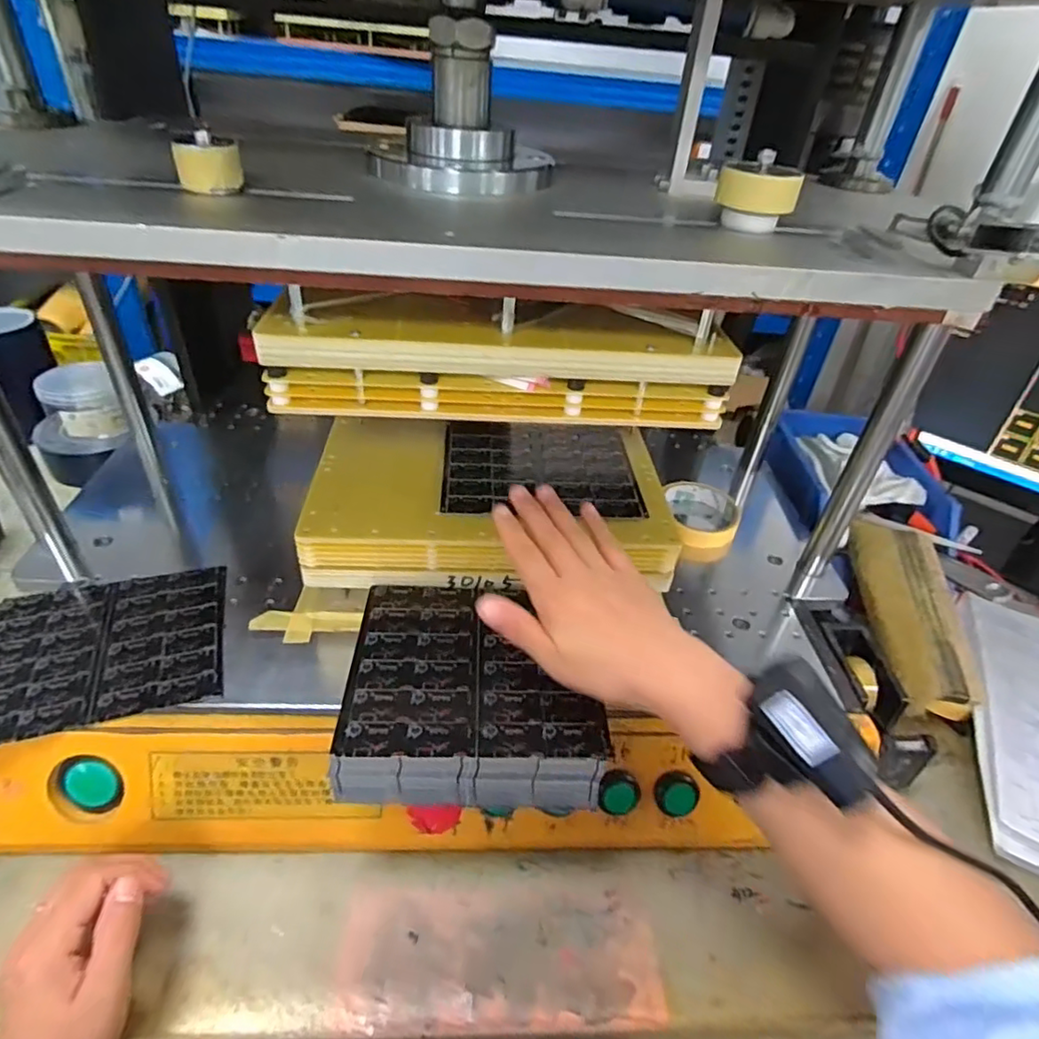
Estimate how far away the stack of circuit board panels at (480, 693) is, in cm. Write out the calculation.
Edges: (330, 748), (613, 748)
True size ≈ 20.1 cm
Size in pixels = 613 - 330 = 283 px
Focal length ≈ 610 px
Depth = focal length * true size / size in pixels = 610 * 20.1 / 283 = 43.3 cm
